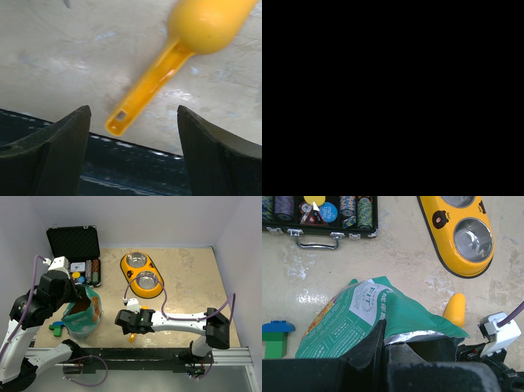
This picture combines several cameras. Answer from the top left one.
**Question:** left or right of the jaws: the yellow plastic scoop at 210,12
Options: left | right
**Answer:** right

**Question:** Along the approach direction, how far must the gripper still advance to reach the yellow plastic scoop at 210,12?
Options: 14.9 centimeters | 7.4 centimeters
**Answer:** 7.4 centimeters

